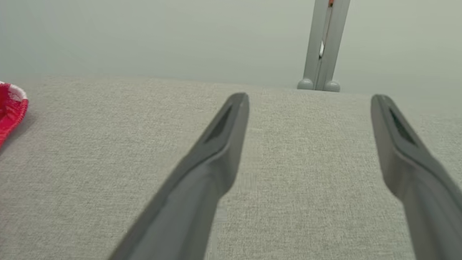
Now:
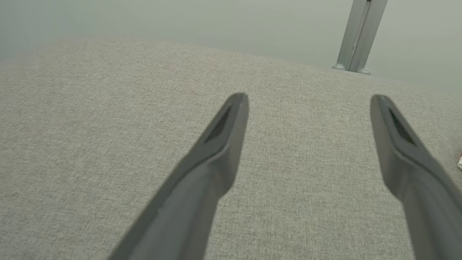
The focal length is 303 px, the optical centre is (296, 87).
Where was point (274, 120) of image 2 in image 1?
hidden
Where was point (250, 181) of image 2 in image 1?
hidden
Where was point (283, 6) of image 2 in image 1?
[240, 24]
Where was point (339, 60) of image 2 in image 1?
[305, 75]
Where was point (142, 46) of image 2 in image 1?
[77, 87]
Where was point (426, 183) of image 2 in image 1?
on the gripper
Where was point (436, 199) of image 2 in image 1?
on the gripper
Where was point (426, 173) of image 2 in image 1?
on the gripper
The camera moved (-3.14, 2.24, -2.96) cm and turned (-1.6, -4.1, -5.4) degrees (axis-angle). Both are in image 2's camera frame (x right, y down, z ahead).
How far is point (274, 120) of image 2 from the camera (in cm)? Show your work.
Match in image 1: hidden, so can't triangulate
Estimated depth ≈ 31.5 cm
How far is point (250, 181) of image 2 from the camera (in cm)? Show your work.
Match in image 1: hidden, so can't triangulate
Estimated depth ≈ 24.4 cm
